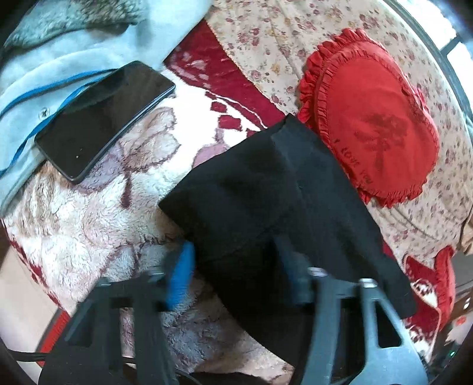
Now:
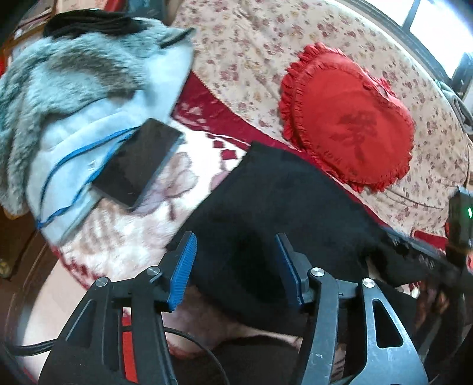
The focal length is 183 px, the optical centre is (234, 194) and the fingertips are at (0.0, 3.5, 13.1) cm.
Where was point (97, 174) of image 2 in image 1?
[43, 127]
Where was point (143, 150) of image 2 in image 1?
[115, 99]
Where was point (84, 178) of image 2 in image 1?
[30, 130]
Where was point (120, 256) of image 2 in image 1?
[53, 249]
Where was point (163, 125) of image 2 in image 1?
[151, 71]
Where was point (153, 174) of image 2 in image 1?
[116, 132]
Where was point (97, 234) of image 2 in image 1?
[33, 211]
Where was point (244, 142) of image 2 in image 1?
[252, 112]
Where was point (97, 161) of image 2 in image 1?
[51, 109]
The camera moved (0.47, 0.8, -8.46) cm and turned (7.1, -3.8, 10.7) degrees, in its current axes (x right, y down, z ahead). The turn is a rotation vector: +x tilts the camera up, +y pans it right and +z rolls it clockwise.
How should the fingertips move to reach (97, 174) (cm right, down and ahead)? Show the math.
Same point in image 1: (43, 127)
Lens distortion: too large to triangulate
Depth ≈ 19.1 cm
Right of the camera ≈ -18.3 cm
Down from the camera ≈ -2.6 cm
From the fingertips = (right, down, depth) - fingertips = (-18.3, -2.6, 19.1) - (0.0, 3.5, 13.1) = (-18.3, -6.1, 6.0) cm
Would the fingertips close on that exact spot? no
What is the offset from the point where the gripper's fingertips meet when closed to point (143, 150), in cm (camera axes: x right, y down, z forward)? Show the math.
Same point in image 1: (115, 99)
Lens distortion: too large to triangulate
Depth ≈ 24.0 cm
Right of the camera ≈ -13.4 cm
Down from the camera ≈ -6.3 cm
From the fingertips = (right, down, depth) - fingertips = (-13.4, -6.3, 24.0) - (0.0, 3.5, 13.1) = (-13.4, -9.8, 10.9) cm
Would the fingertips close on that exact spot? no
